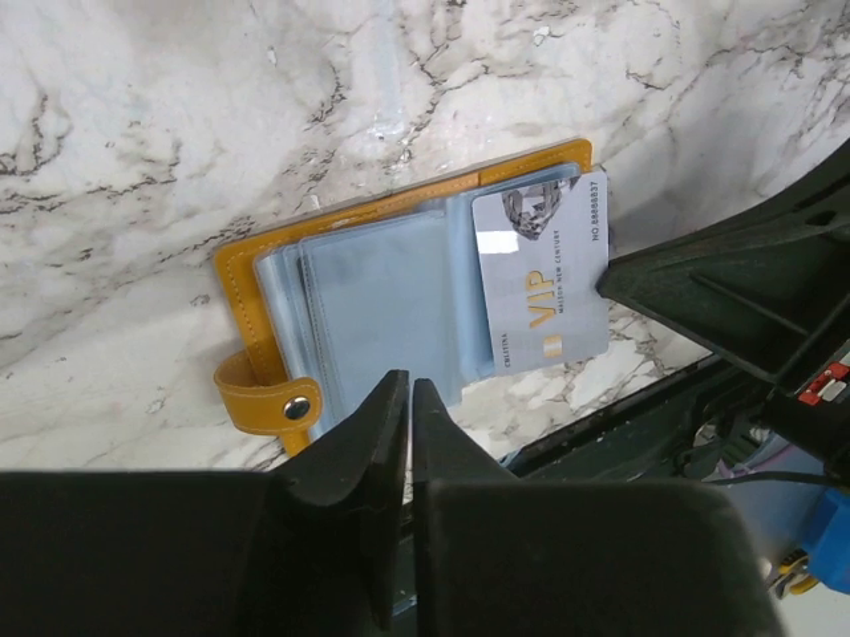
Question: Packing a shelf left to right in the order shown in the photo, does the card near x=541, y=235 go in before or after the wallet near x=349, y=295?
Answer: after

Question: Placing cropped thumbnails of the card near x=541, y=235 and the wallet side by side in their original left-to-right order, which would be at the right end, the wallet or the card near x=541, y=235?
Answer: the card

